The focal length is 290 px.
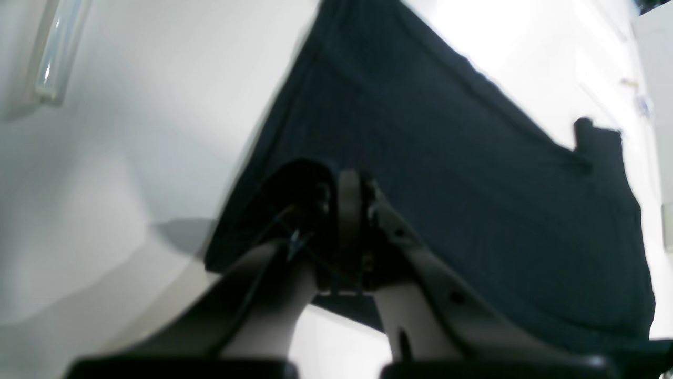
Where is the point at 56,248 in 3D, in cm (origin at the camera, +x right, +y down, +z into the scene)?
(-15.1, 2.9, 14.8)

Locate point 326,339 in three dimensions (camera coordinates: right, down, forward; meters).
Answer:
(-0.011, 0.101, 0.196)

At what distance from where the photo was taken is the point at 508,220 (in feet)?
1.008

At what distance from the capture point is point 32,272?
142 millimetres

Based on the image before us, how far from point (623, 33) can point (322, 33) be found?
0.827m

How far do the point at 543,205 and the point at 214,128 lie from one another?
367 mm

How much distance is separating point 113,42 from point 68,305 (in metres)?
0.160

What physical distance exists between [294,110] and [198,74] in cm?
7.2

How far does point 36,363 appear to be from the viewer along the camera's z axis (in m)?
0.134

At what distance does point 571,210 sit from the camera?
1.205ft

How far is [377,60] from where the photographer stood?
0.282 meters

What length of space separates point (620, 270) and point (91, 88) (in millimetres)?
605

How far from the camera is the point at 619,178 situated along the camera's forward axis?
45.2cm

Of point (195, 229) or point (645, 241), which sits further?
point (645, 241)

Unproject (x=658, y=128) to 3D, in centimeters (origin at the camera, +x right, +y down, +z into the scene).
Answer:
(67.6, -13.6, 59.6)

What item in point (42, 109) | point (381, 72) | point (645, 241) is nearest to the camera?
point (42, 109)

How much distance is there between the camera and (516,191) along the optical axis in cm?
32.6

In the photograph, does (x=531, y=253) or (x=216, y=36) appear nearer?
(x=216, y=36)

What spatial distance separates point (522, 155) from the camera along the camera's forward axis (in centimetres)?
35.0

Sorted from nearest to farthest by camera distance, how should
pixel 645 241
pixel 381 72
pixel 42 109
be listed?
pixel 42 109 < pixel 381 72 < pixel 645 241

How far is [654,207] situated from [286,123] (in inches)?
26.47

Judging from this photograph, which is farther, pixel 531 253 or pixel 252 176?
pixel 531 253

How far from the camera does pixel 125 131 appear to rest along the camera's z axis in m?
0.174
